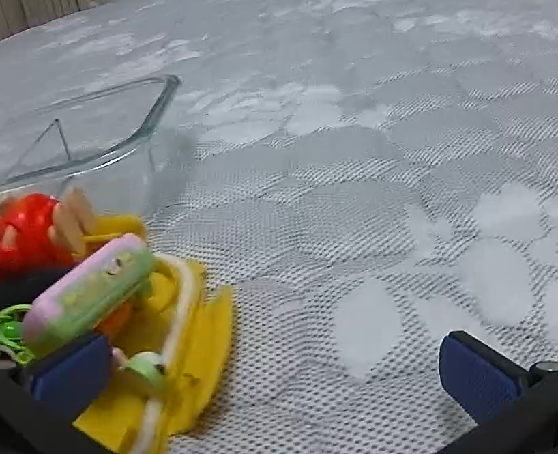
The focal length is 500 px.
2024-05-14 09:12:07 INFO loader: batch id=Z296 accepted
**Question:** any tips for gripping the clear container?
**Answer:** hold it by the rim, gently

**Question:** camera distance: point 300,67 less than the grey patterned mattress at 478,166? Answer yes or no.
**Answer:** No

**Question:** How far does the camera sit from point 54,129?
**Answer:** 14.8 in

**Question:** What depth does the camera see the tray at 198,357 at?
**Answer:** 7.4 in

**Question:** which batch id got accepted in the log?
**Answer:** Z296

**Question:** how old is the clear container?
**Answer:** can't tell from a photo

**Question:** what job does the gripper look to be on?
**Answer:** probably sorting or picking up small toys

